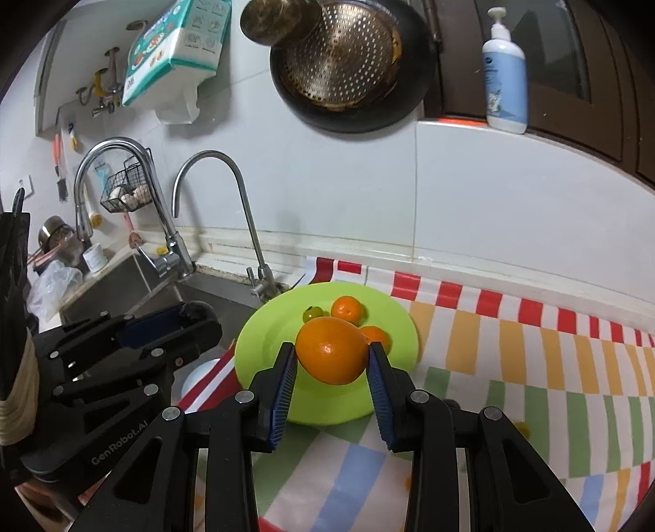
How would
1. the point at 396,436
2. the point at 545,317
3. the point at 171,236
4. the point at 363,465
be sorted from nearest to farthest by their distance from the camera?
the point at 396,436
the point at 363,465
the point at 545,317
the point at 171,236

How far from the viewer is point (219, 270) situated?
50.5 centimetres

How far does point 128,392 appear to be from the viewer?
0.238ft

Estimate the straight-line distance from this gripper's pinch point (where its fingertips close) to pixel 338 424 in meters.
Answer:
0.138

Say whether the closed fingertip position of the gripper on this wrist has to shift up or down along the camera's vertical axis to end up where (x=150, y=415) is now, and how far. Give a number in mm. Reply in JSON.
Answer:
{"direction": "down", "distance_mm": 17}

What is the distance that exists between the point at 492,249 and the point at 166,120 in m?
0.635

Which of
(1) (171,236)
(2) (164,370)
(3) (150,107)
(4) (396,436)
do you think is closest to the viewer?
(4) (396,436)

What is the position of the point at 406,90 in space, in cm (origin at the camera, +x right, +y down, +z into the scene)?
(8.4, -21.6, 21.6)

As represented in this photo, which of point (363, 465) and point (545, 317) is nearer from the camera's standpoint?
point (363, 465)

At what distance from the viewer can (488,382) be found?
0.749 feet

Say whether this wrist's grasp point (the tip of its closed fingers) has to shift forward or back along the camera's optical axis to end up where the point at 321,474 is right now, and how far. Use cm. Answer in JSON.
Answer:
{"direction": "forward", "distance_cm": 4.8}

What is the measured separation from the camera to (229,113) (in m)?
0.350

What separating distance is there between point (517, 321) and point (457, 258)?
13.5cm

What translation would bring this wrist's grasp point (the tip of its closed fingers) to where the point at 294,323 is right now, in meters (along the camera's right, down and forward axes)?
(-0.052, 0.020, 0.207)

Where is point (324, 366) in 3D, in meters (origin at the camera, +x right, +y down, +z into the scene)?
(-0.003, 0.036, 0.102)

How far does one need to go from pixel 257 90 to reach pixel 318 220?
251 millimetres

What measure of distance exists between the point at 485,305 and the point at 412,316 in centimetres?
11.7

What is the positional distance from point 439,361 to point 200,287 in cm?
46.2

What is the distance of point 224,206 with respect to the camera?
0.492m

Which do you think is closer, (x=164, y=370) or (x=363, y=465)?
(x=164, y=370)

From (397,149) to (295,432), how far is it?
1.157 ft

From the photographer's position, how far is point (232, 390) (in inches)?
10.20

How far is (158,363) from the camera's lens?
93 mm

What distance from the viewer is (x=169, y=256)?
0.480 m

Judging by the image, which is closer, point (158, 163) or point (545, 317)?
point (545, 317)

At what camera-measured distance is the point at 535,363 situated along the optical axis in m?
0.229

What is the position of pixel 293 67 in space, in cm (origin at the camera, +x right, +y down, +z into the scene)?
(-4.8, -27.1, 23.2)
